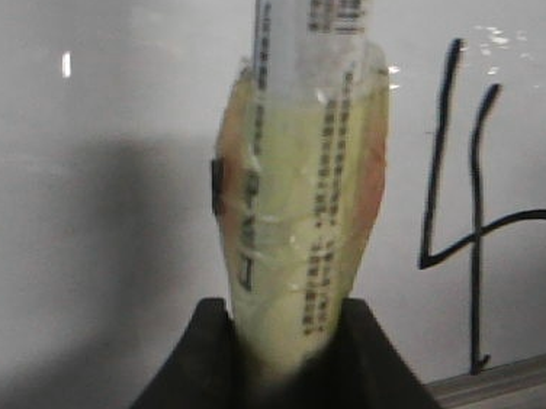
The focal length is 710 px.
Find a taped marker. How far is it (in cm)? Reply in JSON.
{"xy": [304, 164], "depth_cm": 8.8}
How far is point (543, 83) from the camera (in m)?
0.188
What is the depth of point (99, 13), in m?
0.129
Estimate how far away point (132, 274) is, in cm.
14.3
